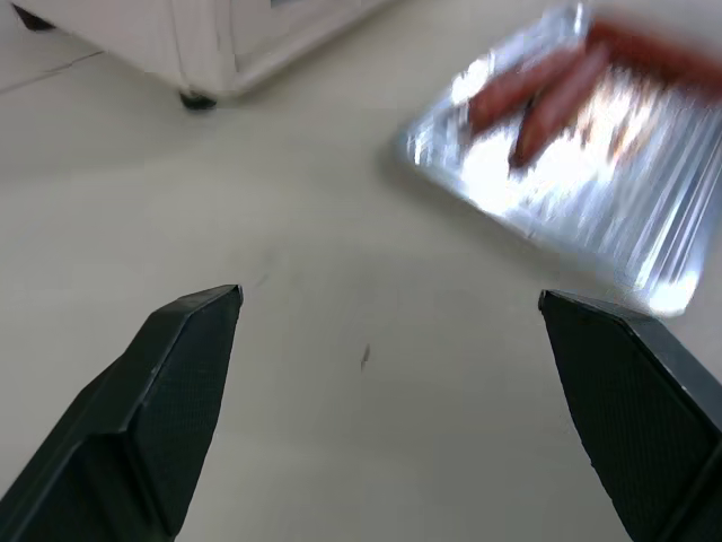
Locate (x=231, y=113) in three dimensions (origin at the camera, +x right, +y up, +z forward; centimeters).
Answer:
(-6.3, 7.7, 21.4)

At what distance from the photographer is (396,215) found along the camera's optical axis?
175 mm

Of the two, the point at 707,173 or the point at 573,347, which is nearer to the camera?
the point at 573,347

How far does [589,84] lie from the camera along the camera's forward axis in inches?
9.35

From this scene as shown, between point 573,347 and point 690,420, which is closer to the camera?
point 690,420

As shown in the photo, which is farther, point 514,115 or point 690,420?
point 514,115

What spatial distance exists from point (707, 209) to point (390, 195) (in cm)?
14.1

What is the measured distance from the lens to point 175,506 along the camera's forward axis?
6.6 cm

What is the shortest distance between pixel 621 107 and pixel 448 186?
0.400ft

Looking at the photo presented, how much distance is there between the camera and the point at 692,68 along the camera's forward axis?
25.0cm

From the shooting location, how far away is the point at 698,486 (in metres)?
0.06

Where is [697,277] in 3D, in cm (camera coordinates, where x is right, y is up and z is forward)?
(12.8, -0.2, 16.7)

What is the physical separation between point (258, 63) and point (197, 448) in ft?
0.60

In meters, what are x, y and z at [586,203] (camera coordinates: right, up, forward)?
(0.097, 0.030, 0.191)

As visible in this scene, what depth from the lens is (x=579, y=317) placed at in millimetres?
84

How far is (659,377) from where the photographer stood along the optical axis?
0.06 m

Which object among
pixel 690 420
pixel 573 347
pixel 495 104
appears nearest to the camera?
pixel 690 420

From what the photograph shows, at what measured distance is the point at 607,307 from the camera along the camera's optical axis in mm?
80

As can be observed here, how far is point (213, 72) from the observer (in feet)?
0.62

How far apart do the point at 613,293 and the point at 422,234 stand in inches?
2.85

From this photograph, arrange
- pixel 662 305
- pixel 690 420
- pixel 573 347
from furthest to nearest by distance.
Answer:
pixel 662 305 → pixel 573 347 → pixel 690 420

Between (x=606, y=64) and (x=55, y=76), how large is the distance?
30.5cm
